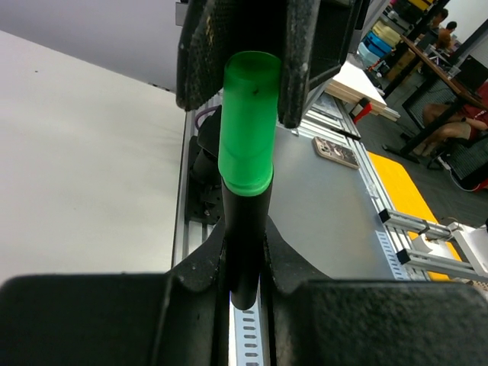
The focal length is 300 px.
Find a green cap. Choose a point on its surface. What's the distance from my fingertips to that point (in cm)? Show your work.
Where the fingertips would meet: at (245, 221), depth ≈ 14.9 cm
Green cap: at (252, 76), depth ≈ 6.6 cm
Forward = object depth − fingertip depth = 6.6 − 14.9 = -8.3 cm
Right of the fingertips ≈ 0.2 cm
Down from the fingertips ≈ -4.2 cm
Straight-line distance = √(forward² + right² + down²) = √((-8.3)² + 0.2² + (-4.2)²) = 9.3 cm
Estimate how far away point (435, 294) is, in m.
0.033
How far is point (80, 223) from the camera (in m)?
0.395
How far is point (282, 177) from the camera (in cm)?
66.7
